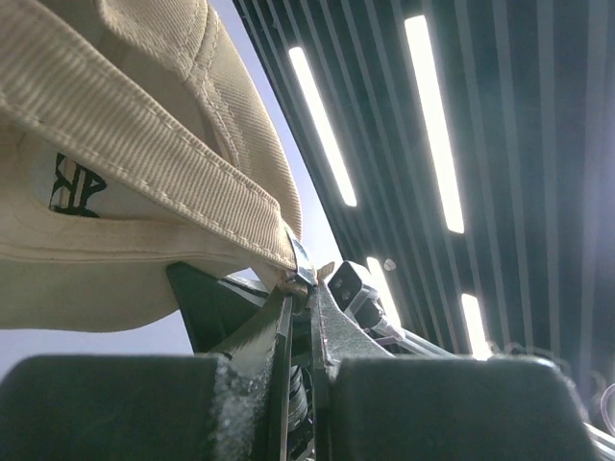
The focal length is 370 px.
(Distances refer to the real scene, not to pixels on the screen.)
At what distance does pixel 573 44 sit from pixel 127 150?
5.573 ft

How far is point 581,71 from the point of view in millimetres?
1328

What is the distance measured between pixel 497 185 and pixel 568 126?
485 mm

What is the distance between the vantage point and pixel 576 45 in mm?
1304

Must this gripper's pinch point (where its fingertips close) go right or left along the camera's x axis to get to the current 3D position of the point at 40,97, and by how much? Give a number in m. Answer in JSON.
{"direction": "left", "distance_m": 0.050}

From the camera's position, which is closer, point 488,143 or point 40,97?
point 40,97

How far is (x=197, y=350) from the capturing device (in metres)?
0.28

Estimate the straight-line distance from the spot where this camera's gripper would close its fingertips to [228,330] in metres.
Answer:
0.16

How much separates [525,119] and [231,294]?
5.744 feet

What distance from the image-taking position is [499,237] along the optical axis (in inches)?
81.16

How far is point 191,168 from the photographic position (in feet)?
0.31

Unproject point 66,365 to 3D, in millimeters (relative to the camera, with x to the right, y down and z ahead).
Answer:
(-22, 12, 33)

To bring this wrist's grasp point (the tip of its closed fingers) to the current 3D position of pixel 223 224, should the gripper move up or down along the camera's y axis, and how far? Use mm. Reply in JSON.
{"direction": "up", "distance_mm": 22}

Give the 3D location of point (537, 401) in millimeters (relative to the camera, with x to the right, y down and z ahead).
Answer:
(19, 14, 31)

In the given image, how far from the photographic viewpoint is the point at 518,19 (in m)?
1.42

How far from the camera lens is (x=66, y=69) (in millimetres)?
76

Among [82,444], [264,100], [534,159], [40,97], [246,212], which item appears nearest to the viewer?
[82,444]

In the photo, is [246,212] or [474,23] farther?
[474,23]

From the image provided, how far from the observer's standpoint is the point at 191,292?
0.880 ft

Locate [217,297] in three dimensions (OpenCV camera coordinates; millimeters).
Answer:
(-67, 46, 275)

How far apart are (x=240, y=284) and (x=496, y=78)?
1732 millimetres

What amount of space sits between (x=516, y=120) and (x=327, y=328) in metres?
1.86

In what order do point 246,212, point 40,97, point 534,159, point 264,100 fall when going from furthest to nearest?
point 534,159 > point 264,100 > point 246,212 > point 40,97

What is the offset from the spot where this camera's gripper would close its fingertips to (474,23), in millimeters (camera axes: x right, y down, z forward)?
(688, -896, 1376)

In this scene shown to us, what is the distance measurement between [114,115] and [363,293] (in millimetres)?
265

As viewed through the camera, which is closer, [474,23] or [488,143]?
[474,23]

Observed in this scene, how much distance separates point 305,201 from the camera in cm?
80.2
